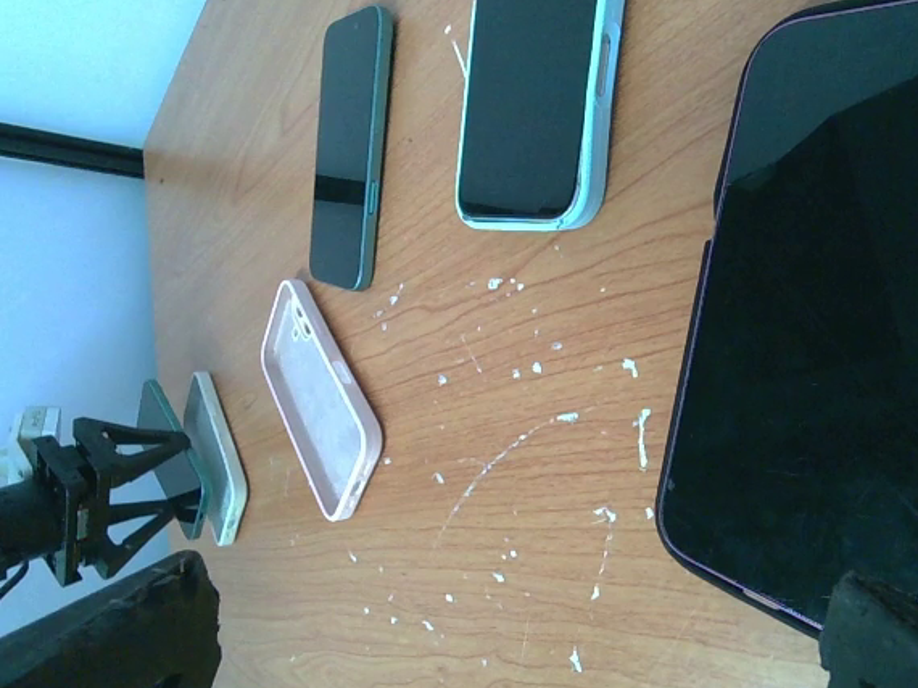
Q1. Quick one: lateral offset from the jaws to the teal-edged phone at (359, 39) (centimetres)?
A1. I'd say 8.7 centimetres left.

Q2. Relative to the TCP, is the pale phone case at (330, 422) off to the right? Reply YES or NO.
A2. NO.

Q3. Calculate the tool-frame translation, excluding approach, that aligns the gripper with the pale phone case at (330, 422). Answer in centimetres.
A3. The in-plane displacement from the gripper axis to the pale phone case at (330, 422) amounts to 11.4 centimetres left and 12.8 centimetres down.

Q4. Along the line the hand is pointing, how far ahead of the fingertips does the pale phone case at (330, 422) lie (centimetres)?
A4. The pale phone case at (330, 422) is 24.6 centimetres ahead.

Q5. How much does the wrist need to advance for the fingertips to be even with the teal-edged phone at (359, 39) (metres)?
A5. It's 0.302 metres.

